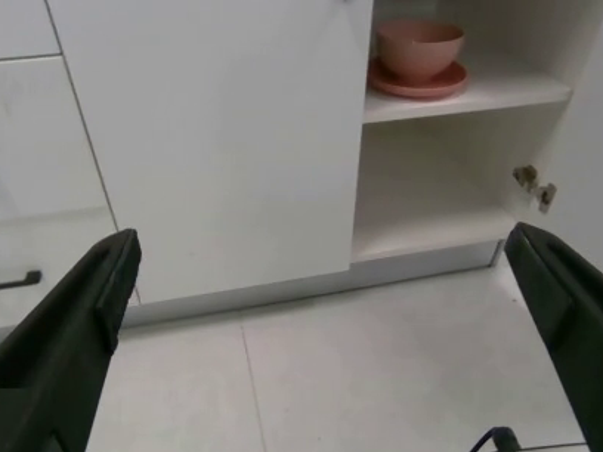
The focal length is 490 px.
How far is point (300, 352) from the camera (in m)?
0.883
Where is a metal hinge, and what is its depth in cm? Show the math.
Location: (525, 175)
Edges: (523, 167), (552, 203)
Span in the image = √((552 − 523)² + (203 − 167)²) = 46 px
Actual span ≈ 8.7 cm
Distance = focal length × actual span / span in the image = 490 × 8.7 / 46 = 92.7 cm
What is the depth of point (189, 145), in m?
0.674
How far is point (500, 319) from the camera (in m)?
0.943
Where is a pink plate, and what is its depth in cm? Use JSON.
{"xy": [447, 86], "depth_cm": 76.0}
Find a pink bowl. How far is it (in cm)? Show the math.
Location: (417, 45)
Edges: (379, 50), (460, 50)
Span in the image = 460 − 379 = 81 px
Actual span ≈ 12.8 cm
Distance = focal length × actual span / span in the image = 490 × 12.8 / 81 = 77.4 cm
